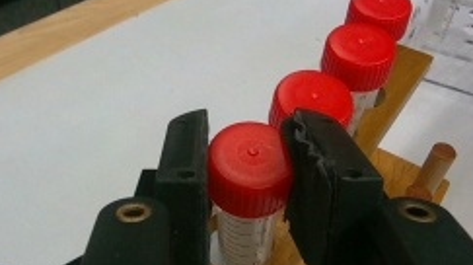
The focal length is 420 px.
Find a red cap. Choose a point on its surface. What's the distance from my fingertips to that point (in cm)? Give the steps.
Where the fingertips would meet: at (246, 161), depth ~ 11.4 cm
Red cap: at (248, 166), depth ~ 8.6 cm
Ahead = object depth - fingertip depth = 8.6 - 11.4 = -2.8 cm
Right of the fingertips ~ -0.2 cm
Down from the fingertips ~ -0.1 cm
Straight-line distance = sqrt(ahead**2 + right**2 + down**2) = sqrt((-2.8)**2 + (-0.2)**2 + (-0.1)**2) = 2.8 cm
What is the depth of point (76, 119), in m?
0.299
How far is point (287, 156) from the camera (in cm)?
8.9
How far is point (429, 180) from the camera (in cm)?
18.2
